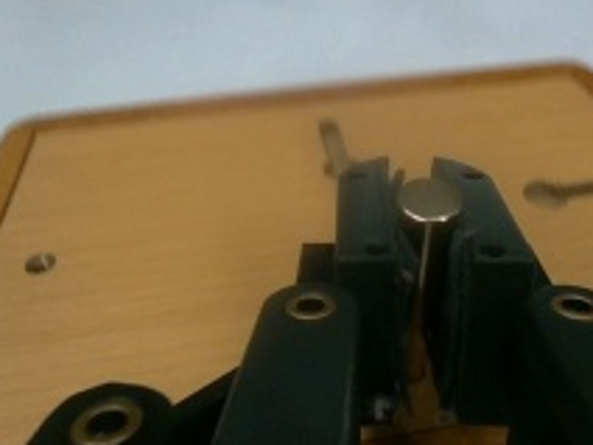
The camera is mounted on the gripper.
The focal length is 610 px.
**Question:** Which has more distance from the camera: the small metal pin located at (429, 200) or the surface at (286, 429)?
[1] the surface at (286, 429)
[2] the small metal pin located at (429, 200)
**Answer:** 2

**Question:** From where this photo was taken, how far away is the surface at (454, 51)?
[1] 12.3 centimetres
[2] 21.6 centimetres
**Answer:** 2

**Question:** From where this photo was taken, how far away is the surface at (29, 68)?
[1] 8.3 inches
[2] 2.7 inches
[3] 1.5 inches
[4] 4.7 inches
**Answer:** 1

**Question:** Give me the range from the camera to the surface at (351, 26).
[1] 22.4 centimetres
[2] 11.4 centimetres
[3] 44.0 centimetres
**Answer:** 1

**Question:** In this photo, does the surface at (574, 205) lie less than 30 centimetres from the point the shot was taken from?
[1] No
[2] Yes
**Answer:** 2

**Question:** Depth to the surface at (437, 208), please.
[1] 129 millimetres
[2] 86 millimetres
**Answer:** 2

